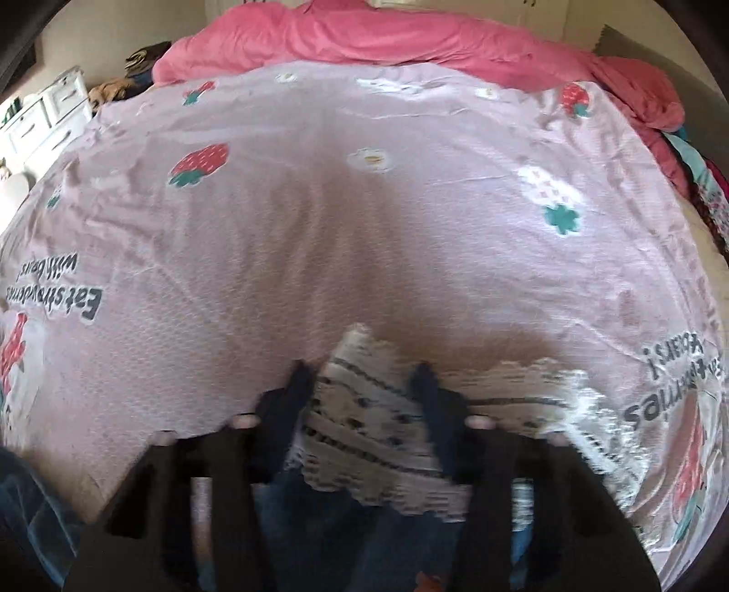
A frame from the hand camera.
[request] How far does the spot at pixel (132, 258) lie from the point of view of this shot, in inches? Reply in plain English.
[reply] The distance between the lens and the spot at pixel (132, 258) is 5.5 inches.
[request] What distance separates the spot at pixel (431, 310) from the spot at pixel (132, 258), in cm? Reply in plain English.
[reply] A straight line from the spot at pixel (431, 310) to the spot at pixel (132, 258) would be 19.0 centimeters long.
